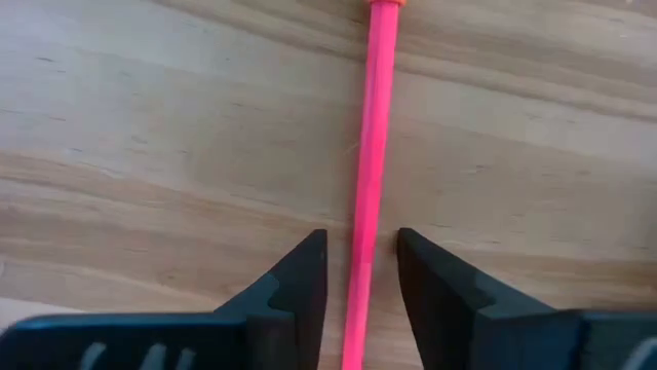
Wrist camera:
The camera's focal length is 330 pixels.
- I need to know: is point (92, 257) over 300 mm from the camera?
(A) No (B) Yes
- (A) No
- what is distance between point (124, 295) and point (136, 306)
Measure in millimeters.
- 5 mm
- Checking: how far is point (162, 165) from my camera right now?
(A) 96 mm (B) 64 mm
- (A) 96 mm
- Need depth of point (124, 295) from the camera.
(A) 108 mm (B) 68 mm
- (A) 108 mm
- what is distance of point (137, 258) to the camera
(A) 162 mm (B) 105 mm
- (B) 105 mm
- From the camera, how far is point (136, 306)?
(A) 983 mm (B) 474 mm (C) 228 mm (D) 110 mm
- (D) 110 mm
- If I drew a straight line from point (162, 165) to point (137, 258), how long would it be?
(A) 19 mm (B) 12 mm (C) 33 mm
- (C) 33 mm
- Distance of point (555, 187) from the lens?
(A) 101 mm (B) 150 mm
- (A) 101 mm
